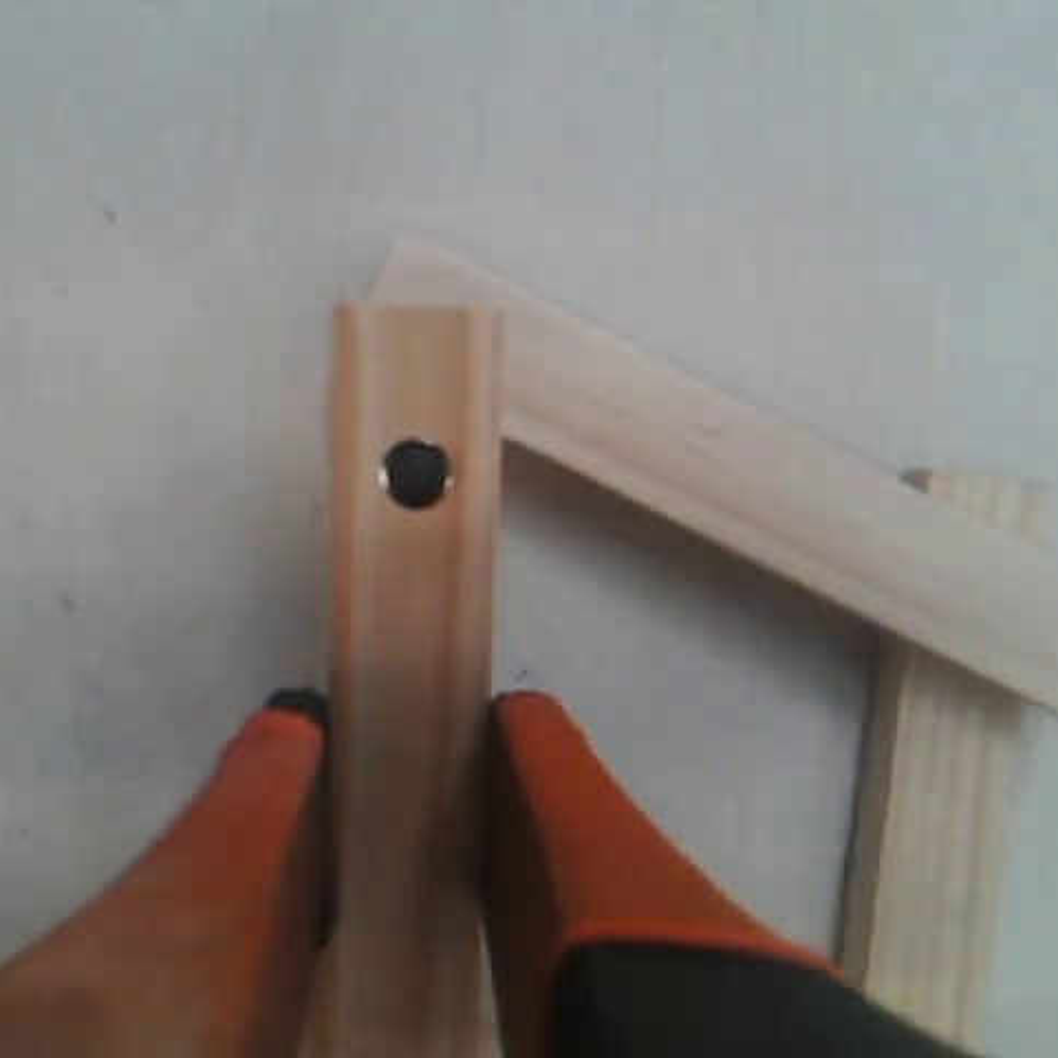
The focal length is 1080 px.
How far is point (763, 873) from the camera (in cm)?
15.5
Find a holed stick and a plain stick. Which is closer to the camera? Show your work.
Holed stick: pixel (413, 616), depth ≈ 10.2 cm
Plain stick: pixel (750, 497), depth ≈ 14.4 cm
Comparison: 10.2 < 14.4
Answer: holed stick
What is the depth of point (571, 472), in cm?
14.5
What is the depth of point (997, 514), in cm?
15.3
